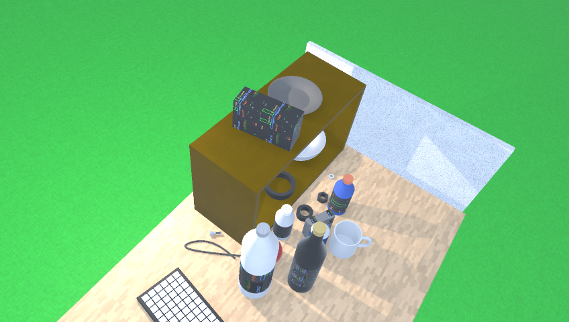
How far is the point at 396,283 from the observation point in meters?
1.264

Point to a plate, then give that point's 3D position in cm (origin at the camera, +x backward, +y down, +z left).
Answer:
(296, 92), at (-124.9, -19.3, -3.5)

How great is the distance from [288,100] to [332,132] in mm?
330

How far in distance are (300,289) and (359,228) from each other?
24.1 cm

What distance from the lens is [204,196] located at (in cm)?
122.7

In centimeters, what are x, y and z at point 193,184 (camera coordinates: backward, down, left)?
(-122.8, 6.6, 25.3)

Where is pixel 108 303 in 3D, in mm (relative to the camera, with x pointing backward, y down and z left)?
(-1137, 367, 454)

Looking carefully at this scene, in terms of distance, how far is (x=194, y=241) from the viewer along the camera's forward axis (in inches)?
49.80

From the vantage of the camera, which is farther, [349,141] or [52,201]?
[52,201]

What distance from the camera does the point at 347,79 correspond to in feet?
4.315

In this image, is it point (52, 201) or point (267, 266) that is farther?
point (52, 201)

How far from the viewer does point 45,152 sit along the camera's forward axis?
89.12 inches

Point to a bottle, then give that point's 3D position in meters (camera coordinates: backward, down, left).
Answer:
(257, 261), at (-1.005, 0.229, 0.060)

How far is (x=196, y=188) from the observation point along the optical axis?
4.037 ft

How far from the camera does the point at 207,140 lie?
111.1cm

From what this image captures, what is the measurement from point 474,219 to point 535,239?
321 millimetres

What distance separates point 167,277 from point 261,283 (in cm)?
26.6

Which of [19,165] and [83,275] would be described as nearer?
[83,275]

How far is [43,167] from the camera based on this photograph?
86.96 inches
